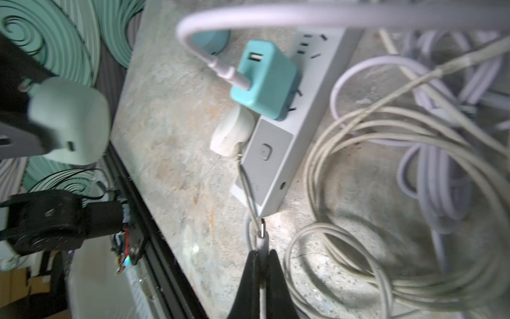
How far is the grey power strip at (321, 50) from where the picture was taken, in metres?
0.139 metres
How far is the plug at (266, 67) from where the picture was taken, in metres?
0.114 metres
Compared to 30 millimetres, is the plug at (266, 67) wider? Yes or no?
yes
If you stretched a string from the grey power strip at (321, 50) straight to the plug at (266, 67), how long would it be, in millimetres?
56 millimetres
